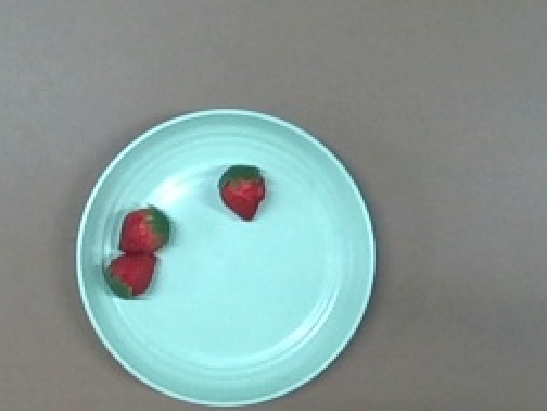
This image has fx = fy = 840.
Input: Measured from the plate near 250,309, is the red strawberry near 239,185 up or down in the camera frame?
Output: up
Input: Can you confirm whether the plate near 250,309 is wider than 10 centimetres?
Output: yes
